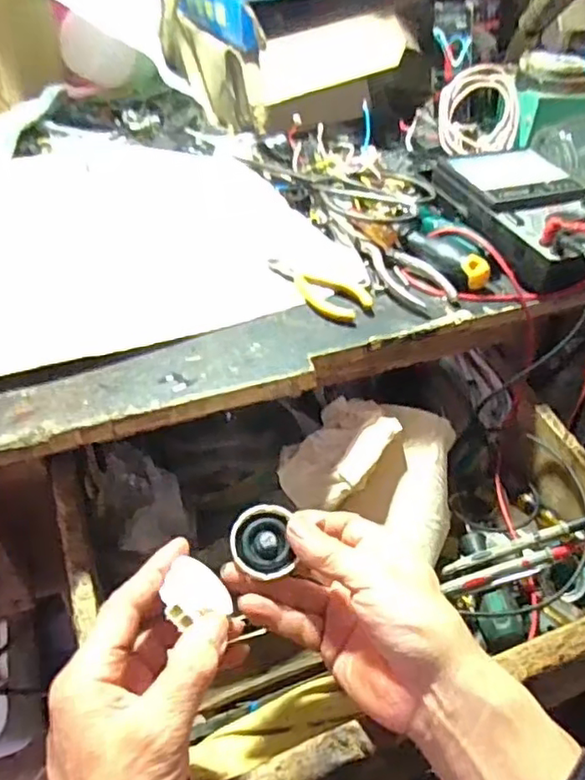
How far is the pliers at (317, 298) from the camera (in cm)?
49.7
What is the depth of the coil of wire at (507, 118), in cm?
66.8
